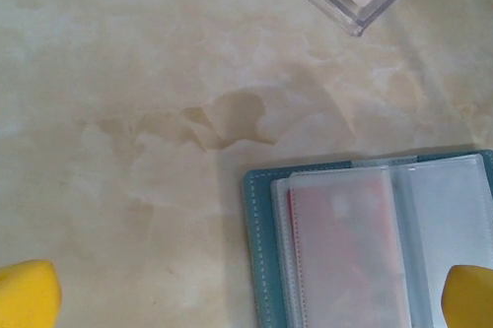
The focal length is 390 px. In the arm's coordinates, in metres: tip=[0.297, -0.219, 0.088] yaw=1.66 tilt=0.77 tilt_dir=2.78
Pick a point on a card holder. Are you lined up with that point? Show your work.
Card holder: pixel (373, 268)
Where the gripper would land if lowered straight down: (180, 260)
Error right in the picture: about 0.088 m
Error up in the picture: about -0.005 m
Picture right, in the arm's axes = (cos(yaw), sin(yaw)) = (cos(1.66), sin(1.66)) = (-0.089, 0.996)
Picture up, in the arm's axes = (-sin(yaw), cos(yaw)) = (-0.996, -0.089)
Move = error right * picture right + error up * picture up = 0.088 * (-0.089, 0.996) + (-0.005) * (-0.996, -0.089) = (-0.003, 0.088) m
Goal = tip + move = (0.297, -0.219) + (-0.003, 0.088) = (0.294, -0.131) m
Length of the move = sqrt((-0.003)^2 + 0.088^2) = 0.088 m
Lined up (within 0.02 m)? 0.088 >= 0.02, so no
